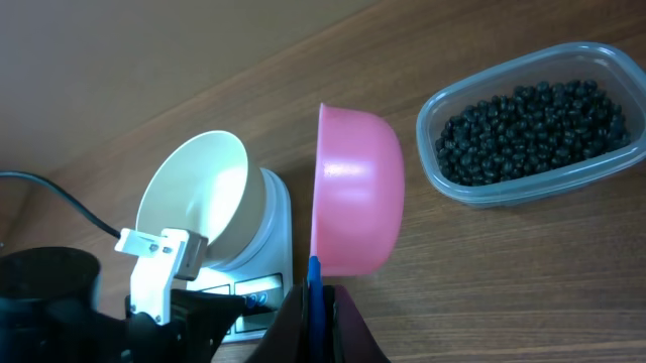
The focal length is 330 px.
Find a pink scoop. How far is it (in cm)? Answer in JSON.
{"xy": [357, 212], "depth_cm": 10.2}
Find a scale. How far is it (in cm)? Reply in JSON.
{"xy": [256, 277], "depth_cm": 37.1}
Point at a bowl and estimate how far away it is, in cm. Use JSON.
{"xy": [570, 61], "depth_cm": 26.9}
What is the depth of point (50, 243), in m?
0.69
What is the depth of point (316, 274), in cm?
9.2
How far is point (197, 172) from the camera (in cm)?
43.1
